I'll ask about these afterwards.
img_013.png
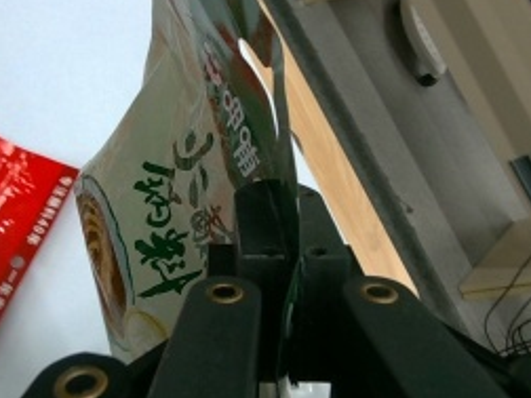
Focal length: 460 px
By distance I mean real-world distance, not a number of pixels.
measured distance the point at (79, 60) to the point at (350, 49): 147.0 cm.
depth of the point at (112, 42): 40.1 cm.
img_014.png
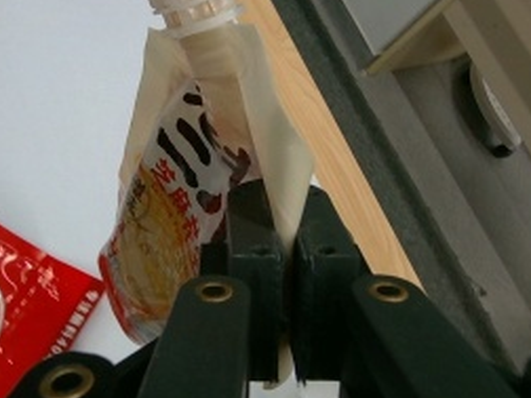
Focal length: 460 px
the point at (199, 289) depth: 7.1 cm.
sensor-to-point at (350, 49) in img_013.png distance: 170.0 cm.
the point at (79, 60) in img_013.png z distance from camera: 37.7 cm.
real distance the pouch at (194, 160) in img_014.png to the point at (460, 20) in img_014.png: 146.5 cm.
